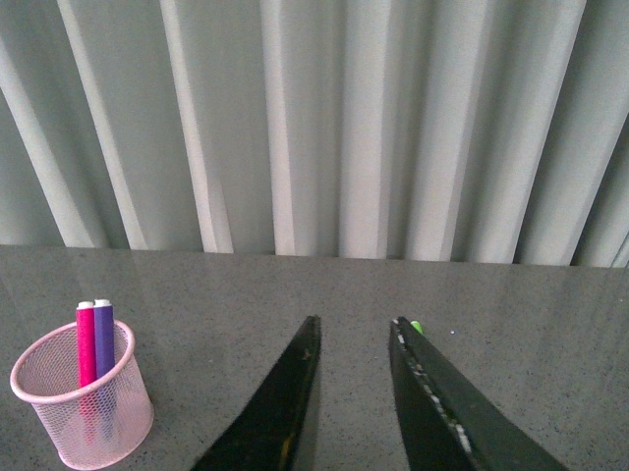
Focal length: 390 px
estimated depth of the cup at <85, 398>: 29.3 centimetres.
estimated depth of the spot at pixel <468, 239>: 66.1 centimetres.
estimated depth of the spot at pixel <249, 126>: 58.5 centimetres.
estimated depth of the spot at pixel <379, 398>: 40.0 centimetres.
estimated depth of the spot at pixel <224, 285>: 58.6 centimetres.
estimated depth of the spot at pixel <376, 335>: 48.4 centimetres.
